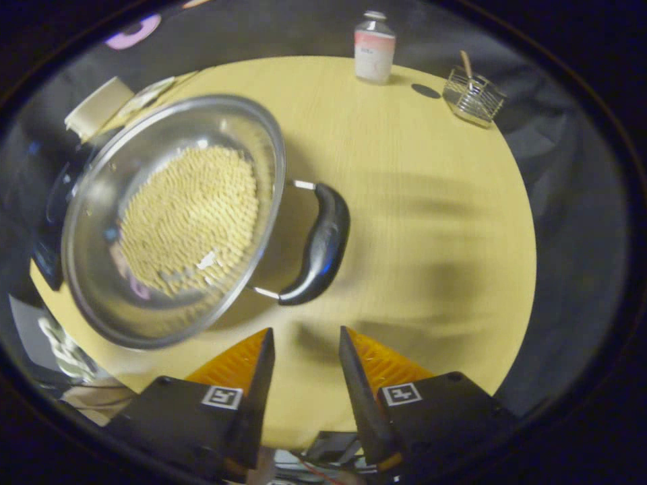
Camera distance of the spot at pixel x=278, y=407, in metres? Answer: 0.149 metres
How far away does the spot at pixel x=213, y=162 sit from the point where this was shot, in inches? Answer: 8.1 inches
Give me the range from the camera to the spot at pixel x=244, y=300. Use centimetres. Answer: 18.0 centimetres
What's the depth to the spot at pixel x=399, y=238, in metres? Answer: 0.194 metres
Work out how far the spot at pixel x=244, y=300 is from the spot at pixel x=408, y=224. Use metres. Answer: 0.174 metres
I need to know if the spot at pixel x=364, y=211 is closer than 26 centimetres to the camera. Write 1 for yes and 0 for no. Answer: 1
